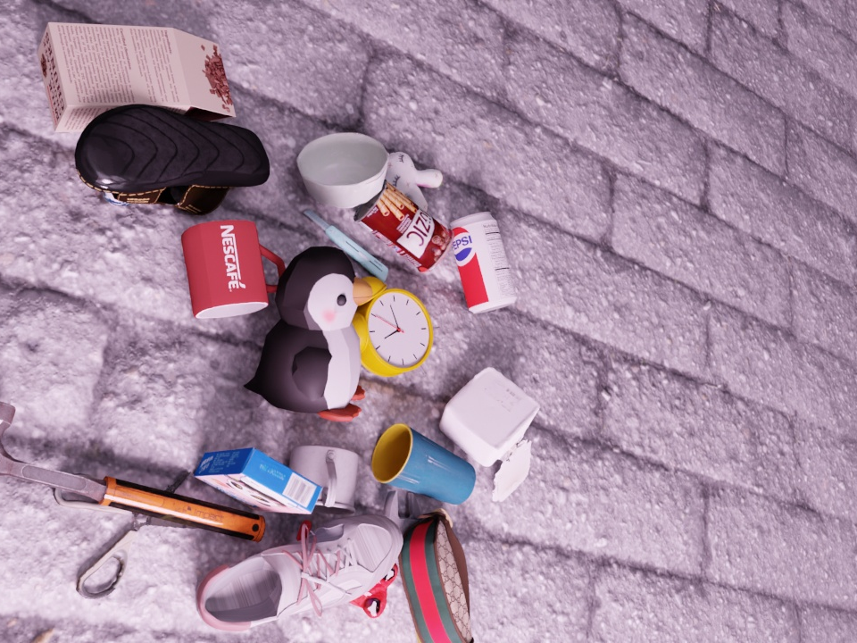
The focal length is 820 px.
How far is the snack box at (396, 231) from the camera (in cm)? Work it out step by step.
Opposite edges: (370, 200), (441, 256)
True span parallel to the image plane ~ 12.2 cm
Span in pixels = sqrt((441 - 370)**2 + (256 - 200)**2) = 90 px
Depth = focal length * true span / span in pixels = 820 * 12.2 / 90 = 111.2 cm
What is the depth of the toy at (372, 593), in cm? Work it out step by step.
Opposite edges: (296, 564), (396, 564)
True span parallel to the image plane ~ 11.8 cm
Span in pixels = 396 - 296 = 100 px
Depth = focal length * true span / span in pixels = 820 * 11.8 / 100 = 96.8 cm
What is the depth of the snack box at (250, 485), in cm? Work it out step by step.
Opposite edges: (204, 453), (313, 510)
True span parallel to the image plane ~ 13.1 cm
Span in pixels = sqrt((313 - 204)**2 + (510 - 453)**2) = 123 px
Depth = focal length * true span / span in pixels = 820 * 13.1 / 123 = 87.3 cm
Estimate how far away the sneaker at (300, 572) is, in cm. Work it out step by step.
Opposite edges: (197, 608), (402, 535)
True span parallel to the image plane ~ 23.0 cm
Span in pixels = sqrt((402 - 197)**2 + (608 - 535)**2) = 218 px
Depth = focal length * true span / span in pixels = 820 * 23.0 / 218 = 86.5 cm
